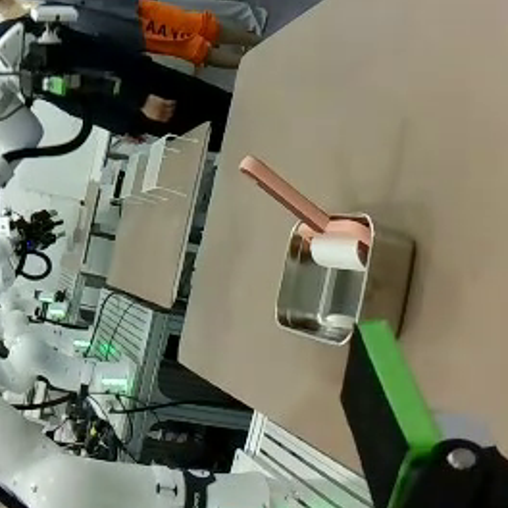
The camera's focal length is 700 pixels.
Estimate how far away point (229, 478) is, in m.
1.05
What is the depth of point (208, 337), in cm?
109.9
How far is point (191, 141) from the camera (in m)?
2.19
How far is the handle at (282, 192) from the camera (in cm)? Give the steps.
Physical size ≈ 10.8 cm
Opposite edges: (242, 159), (326, 227)
Size in the image = sqrt((326 - 242)^2 + (227 - 159)^2) = 108 px
Depth = focal length * physical size / size in the image = 700 * 10.8 / 108 = 70.0 cm
